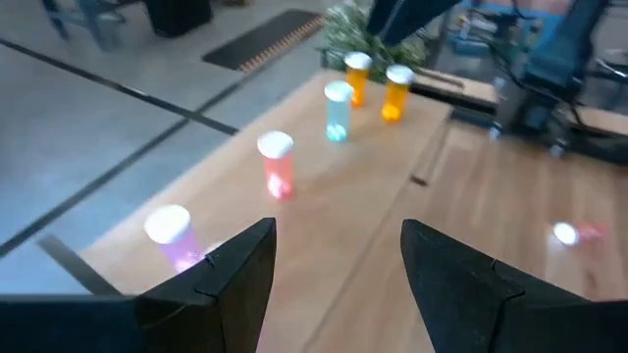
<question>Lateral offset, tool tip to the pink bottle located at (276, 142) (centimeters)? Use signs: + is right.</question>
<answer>-4.4</answer>
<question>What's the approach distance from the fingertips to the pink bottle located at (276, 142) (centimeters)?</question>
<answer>16.2</answer>
